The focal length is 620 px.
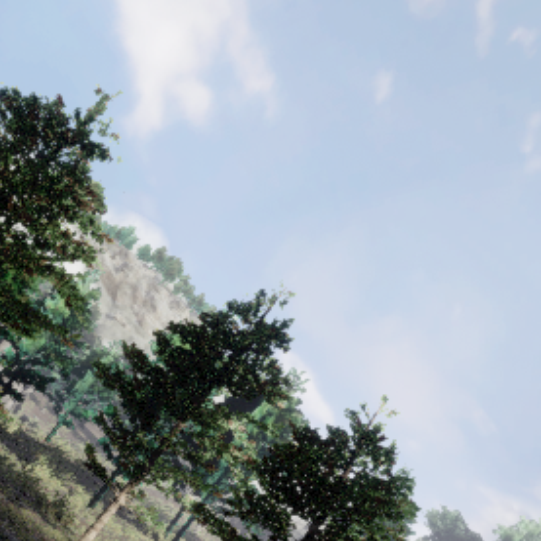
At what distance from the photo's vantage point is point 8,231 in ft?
46.4

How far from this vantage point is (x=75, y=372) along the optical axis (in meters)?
45.2

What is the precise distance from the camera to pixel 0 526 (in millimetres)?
16477

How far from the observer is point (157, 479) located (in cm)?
2165

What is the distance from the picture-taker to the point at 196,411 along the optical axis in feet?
64.2

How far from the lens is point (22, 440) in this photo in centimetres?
3406

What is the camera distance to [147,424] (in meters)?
21.5

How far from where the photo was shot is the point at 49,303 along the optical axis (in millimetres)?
35271

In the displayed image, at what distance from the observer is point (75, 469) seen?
3598cm
